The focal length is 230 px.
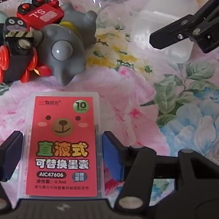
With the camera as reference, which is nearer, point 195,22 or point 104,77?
point 195,22

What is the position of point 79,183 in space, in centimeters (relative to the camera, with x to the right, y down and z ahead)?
(-1.8, 4.6, 13.9)

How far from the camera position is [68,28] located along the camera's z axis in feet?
0.62

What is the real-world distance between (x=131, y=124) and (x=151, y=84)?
51mm

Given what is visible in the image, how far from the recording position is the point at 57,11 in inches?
8.61

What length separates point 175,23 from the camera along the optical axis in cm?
18.7

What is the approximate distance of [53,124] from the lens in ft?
0.52

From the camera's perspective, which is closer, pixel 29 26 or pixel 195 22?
pixel 195 22

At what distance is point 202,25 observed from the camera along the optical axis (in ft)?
0.52

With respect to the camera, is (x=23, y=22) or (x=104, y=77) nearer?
(x=23, y=22)

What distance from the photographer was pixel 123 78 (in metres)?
0.22

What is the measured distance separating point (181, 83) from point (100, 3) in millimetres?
115

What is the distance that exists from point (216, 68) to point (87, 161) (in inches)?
7.48

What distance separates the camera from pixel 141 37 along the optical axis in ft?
0.80

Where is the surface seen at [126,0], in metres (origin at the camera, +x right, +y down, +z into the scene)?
(0.029, -0.150, 0.297)

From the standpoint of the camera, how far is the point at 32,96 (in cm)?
17.1

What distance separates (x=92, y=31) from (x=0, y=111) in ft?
0.37
